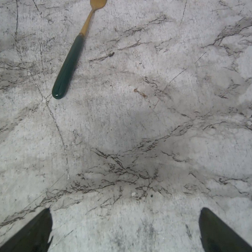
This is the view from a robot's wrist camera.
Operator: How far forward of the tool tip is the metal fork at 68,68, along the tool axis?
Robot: approximately 140 millimeters
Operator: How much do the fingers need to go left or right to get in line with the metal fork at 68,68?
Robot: 73 millimeters left
